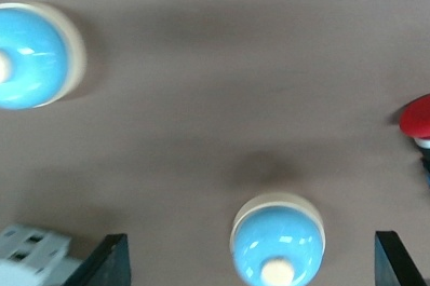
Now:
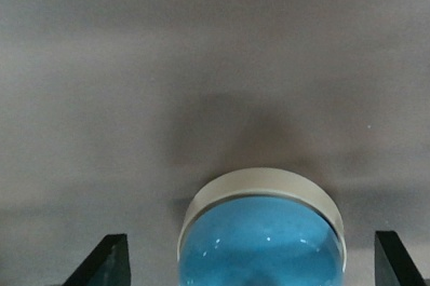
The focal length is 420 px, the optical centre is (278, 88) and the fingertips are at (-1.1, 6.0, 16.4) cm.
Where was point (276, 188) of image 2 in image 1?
[289, 201]
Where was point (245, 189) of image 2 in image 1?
[273, 202]
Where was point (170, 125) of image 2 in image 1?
[232, 167]
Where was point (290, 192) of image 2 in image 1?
[296, 204]
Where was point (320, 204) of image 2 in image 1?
[312, 211]
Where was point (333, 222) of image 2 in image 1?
[318, 221]
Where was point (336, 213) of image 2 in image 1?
[320, 216]
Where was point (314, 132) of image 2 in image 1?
[308, 172]
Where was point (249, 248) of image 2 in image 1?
[275, 233]
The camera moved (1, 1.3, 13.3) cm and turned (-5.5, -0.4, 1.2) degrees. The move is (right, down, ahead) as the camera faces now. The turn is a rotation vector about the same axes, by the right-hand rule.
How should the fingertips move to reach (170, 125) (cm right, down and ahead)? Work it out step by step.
In image 1: (232, 167)
Lens distortion: small
Without the rotation = (232, 167) rotated by (5.5, 0.4, -1.2) degrees = (237, 127)
Disparity in x = 237 − 170 = 67 px
Pixels from centre = 237 − 278 = -41 px
Depth = (focal length × move right − pixels from centre × move ahead) ÷ disparity = (420 × 1 − (-41) × 13.3) ÷ 67 = (420 − (-545.3)) ÷ 67 = 965.3 ÷ 67 = 14.4 cm
Right of the camera = (x − centre x) × depth ÷ focal length = (170 − 278) × 14.4 ÷ 420 = -3.7 cm
Down from the camera = (y − centre y) × depth ÷ focal length = (125 − 88) × 14.4 ÷ 420 = 1.3 cm
Offset = (right, down, depth) − fingertips = (-3.7, 1.3, 14.4) − (-1.1, 6.0, 16.4) = (-2.6, -4.7, -2.0) cm
Between the fingers? no
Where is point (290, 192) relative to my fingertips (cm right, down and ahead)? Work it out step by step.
In image 1: (296, 204)
Lens distortion: small
Without the rotation = (296, 204) rotated by (5.5, 0.4, -1.2) degrees = (300, 161)
Disparity in y = 161 − 192 = -31 px
Pixels from centre = 161 − 88 = 73 px
Depth = (focal length × move down − pixels from centre × move ahead) ÷ disparity = (420 × 1.3 − 73 × 13.3) ÷ (-31) = (546 − 970.9) ÷ (-31) = -424.9 ÷ (-31) = 13.7 cm
Right of the camera = (x − centre x) × depth ÷ focal length = (290 − 278) × 13.7 ÷ 420 = 0.4 cm
Down from the camera = (y − centre y) × depth ÷ focal length = (192 − 88) × 13.7 ÷ 420 = 3.4 cm
Offset = (right, down, depth) − fingertips = (0.4, 3.4, 13.7) − (-1.1, 6.0, 16.4) = (1.5, -2.6, -2.7) cm
Between the fingers? no
